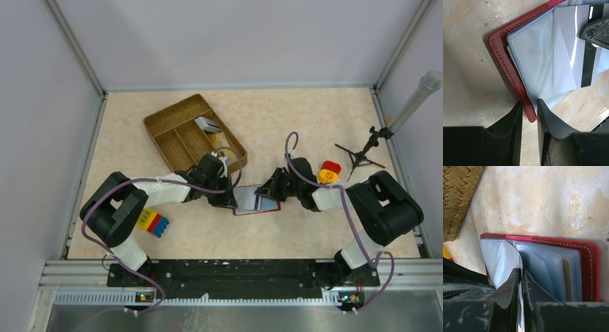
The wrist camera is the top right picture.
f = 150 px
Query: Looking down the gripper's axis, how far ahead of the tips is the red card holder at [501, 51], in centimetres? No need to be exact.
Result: Still 1 centimetre.
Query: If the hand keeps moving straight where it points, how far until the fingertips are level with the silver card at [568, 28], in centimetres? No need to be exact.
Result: 4 centimetres or so.
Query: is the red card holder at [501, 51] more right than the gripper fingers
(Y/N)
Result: N
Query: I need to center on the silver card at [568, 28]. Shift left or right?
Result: Right, as far as I can tell.
